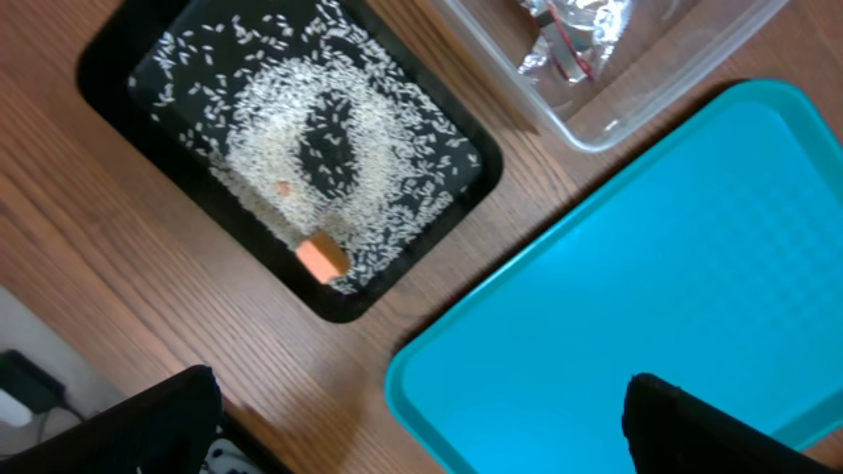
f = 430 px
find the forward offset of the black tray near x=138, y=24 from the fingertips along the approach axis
26.8 centimetres
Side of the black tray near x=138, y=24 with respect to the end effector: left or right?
left
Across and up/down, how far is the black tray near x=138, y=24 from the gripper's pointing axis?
20.3 centimetres to the left / 7.6 centimetres up
